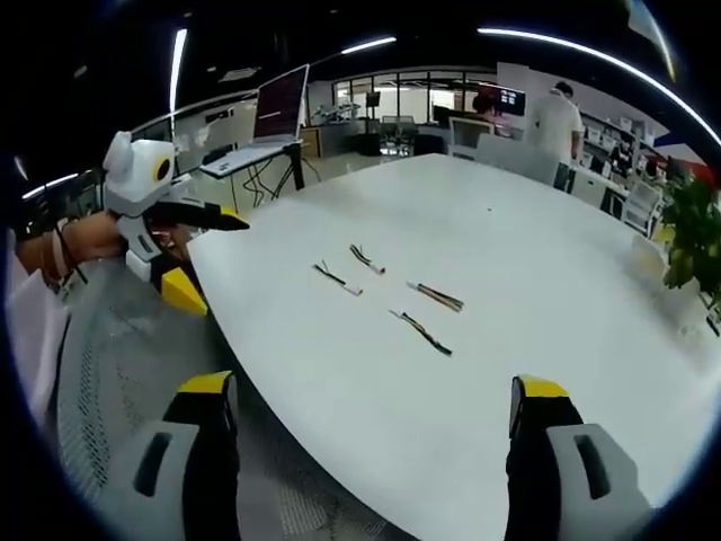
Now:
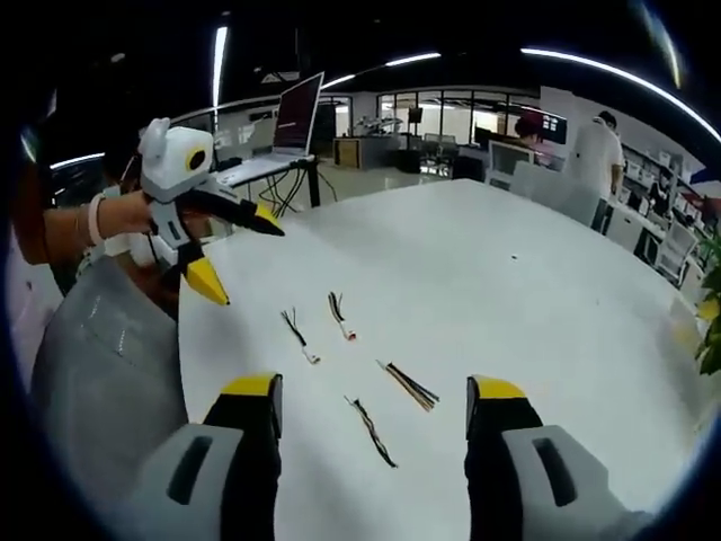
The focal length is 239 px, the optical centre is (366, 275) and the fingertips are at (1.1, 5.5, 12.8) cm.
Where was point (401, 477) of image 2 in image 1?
[457, 362]
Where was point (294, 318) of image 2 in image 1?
[326, 267]
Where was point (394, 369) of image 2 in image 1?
[423, 287]
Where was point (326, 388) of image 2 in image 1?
[373, 310]
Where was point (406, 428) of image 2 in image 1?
[447, 326]
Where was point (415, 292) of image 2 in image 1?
[419, 237]
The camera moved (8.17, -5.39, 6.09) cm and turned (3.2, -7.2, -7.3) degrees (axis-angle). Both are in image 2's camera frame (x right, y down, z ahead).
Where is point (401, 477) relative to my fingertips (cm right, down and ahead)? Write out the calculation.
In image 1: (457, 362)
Lens distortion: large, but it mostly cancels out here
Corrected for the turn = (457, 362) rotated by (-3.2, 7.2, 7.3) degrees = (482, 397)
Parallax in x = 482 - 401 = 81 px
Pixels from centre = 482 - 366 = 116 px
Depth = (focal length * move right - pixels from centre * move ahead) / parallax = (239 * 8.17 - 116 * 6.09) / 81 = (1952.63 - 706.44) / 81 = 1246.19 / 81 = 15.4 cm
Right of the camera ≈ 3.1 cm
Down from the camera ≈ 17.9 cm
Offset = (right, down, depth) - fingertips = (3.1, 17.9, 15.4) - (1.1, 5.5, 12.8) = (2.0, 12.4, 2.6) cm
Would the fingertips close on that exact spot? no
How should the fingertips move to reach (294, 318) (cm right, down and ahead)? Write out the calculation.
In image 1: (326, 267)
Lens distortion: small
Corrected for the turn = (326, 267) rotated by (-3.2, 7.2, 7.3) degrees = (357, 277)
Parallax in x = 357 - 294 = 63 px
Pixels from centre = 357 - 366 = -9 px
Depth = (focal length * move right - pixels from centre * move ahead) / parallax = (239 * 8.17 - (-9) * 6.09) / 63 = (1952.63 - (-54.81)) / 63 = 2007.44 / 63 = 31.9 cm
Right of the camera ≈ -10.1 cm
Down from the camera ≈ 5.9 cm
Offset = (right, down, depth) - fingertips = (-10.1, 5.9, 31.9) - (1.1, 5.5, 12.8) = (-11.2, 0.4, 19.1) cm
Would the fingertips close on that exact spot? no
